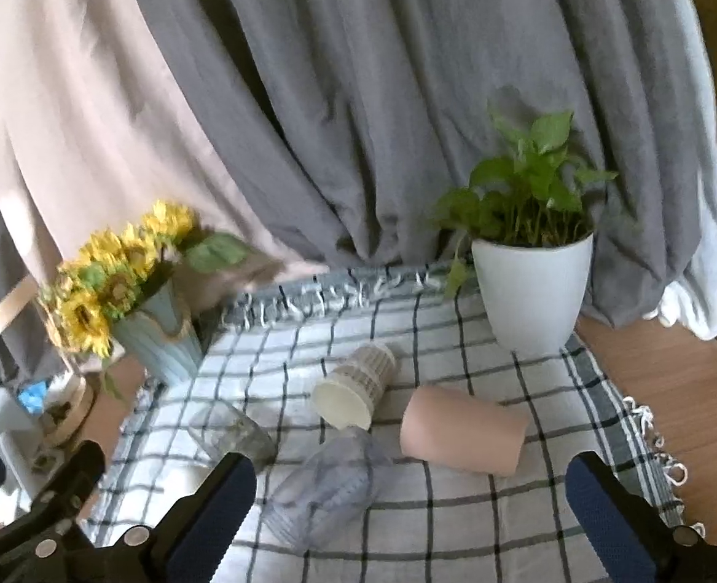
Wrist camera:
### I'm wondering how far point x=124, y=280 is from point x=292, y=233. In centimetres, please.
about 29.9 centimetres

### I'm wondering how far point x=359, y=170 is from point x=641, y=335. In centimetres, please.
about 44.5 centimetres

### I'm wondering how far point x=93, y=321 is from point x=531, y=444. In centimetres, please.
about 52.8 centimetres

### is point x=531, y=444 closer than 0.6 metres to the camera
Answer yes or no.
yes

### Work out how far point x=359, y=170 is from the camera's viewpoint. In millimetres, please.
about 514 millimetres

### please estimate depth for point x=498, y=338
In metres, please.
about 0.448 metres

